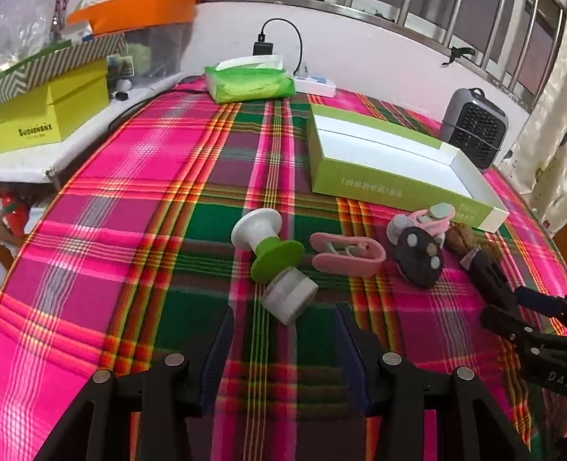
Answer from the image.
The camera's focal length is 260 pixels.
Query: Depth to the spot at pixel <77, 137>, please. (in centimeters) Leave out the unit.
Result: 25.7
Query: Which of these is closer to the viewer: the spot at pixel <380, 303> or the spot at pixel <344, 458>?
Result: spot at pixel <344, 458>
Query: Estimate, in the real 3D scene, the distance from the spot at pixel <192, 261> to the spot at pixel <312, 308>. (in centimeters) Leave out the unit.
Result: 7.9
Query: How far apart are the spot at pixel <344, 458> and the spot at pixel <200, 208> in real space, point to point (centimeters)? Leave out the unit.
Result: 18.7
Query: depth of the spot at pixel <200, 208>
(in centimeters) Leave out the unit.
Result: 18.6
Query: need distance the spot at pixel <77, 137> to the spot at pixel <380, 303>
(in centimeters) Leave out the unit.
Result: 40.8
